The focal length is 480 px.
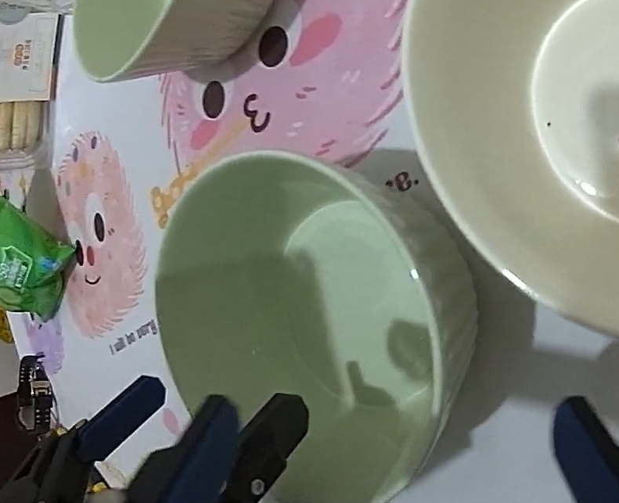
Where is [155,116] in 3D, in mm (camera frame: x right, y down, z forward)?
(-93, -79, 269)

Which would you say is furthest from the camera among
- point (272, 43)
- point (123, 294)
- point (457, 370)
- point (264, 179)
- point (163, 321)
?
point (123, 294)

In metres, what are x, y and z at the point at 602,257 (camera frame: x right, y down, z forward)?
(0.074, 0.001, 0.105)

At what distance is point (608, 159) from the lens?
0.122 m

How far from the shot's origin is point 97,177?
0.329 m

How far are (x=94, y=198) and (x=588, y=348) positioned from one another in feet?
1.083

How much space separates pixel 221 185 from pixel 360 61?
0.073 meters

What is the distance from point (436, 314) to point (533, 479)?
9.9 centimetres

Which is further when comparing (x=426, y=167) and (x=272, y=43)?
(x=272, y=43)

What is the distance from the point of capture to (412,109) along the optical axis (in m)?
0.100

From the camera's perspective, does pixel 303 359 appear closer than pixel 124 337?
Yes

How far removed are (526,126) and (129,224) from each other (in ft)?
0.823

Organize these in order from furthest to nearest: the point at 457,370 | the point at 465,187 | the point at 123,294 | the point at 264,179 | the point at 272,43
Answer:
the point at 123,294
the point at 272,43
the point at 264,179
the point at 457,370
the point at 465,187

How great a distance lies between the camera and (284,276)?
8.00 inches

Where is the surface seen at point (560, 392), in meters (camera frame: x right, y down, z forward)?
(0.083, 0.047, 0.140)

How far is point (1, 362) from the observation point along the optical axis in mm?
1807

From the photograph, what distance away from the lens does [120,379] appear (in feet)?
1.152

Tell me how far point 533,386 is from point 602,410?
2.6 cm

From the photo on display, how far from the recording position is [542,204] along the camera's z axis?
119 millimetres

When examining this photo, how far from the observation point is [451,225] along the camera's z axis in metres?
0.160

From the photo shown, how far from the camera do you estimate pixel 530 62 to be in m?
0.130

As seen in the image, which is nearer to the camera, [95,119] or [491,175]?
[491,175]
